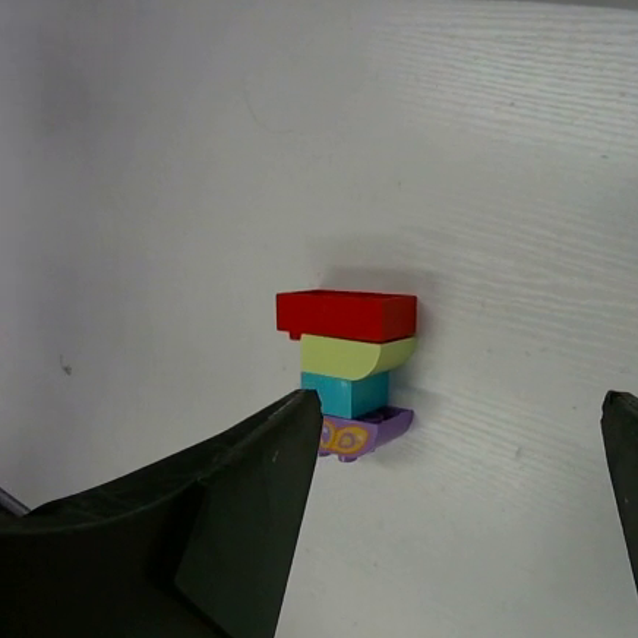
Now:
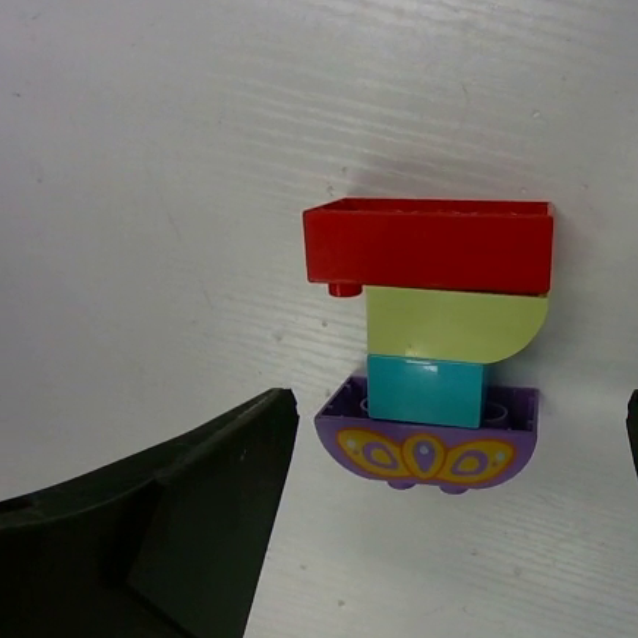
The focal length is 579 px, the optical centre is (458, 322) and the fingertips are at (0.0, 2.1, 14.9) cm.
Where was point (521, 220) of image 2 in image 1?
[371, 301]
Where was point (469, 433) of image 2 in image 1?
[346, 421]
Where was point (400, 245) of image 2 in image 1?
[316, 312]
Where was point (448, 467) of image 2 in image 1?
[336, 442]
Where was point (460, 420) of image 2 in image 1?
[342, 413]
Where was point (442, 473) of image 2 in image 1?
[334, 445]
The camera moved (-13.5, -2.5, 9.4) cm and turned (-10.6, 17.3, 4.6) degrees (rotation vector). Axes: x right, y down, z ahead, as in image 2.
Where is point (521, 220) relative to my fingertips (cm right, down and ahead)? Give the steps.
Match in image 1: (371, 301)
Lens distortion: small
Corrected for the turn = (371, 301) rotated by (10.6, -17.3, -4.6) degrees = (166, 199)
Shift in x = 166 − 521 = -355 px
Pixels from centre = 166 − 458 = -292 px
Depth = (focal length × move right − pixels from centre × move ahead) ÷ shift = (579 × (-13.5) − (-292) × 9.4) ÷ (-355) = (-7816.5 − (-2744.8)) ÷ (-355) = -5071.7 ÷ (-355) = 14.3 cm
Right of the camera = (x − centre x) × depth ÷ focal length = (521 − 458) × 14.3 ÷ 579 = 1.6 cm
Down from the camera = (y − centre y) × depth ÷ focal length = (220 − 322) × 14.3 ÷ 579 = -2.5 cm
Offset = (right, down, depth) − fingertips = (1.6, -2.5, 14.3) − (0.0, 2.1, 14.9) = (1.6, -4.6, -0.6) cm
Between the fingers? no
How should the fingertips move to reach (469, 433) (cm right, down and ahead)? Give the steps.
Match in image 1: (346, 421)
Lens distortion: small
Corrected for the turn = (346, 421) rotated by (10.6, -17.3, -4.6) degrees = (156, 334)
Shift in x = 156 − 469 = -313 px
Pixels from centre = 156 − 458 = -302 px
Depth = (focal length × move right − pixels from centre × move ahead) ÷ shift = (579 × (-13.5) − (-302) × 9.4) ÷ (-313) = (-7816.5 − (-2838.8)) ÷ (-313) = -4977.7 ÷ (-313) = 15.9 cm
Right of the camera = (x − centre x) × depth ÷ focal length = (469 − 458) × 15.9 ÷ 579 = 0.3 cm
Down from the camera = (y − centre y) × depth ÷ focal length = (433 − 322) × 15.9 ÷ 579 = 3.0 cm
Offset = (right, down, depth) − fingertips = (0.3, 3.0, 15.9) − (0.0, 2.1, 14.9) = (0.3, 0.9, 1.0) cm
Between the fingers? maybe
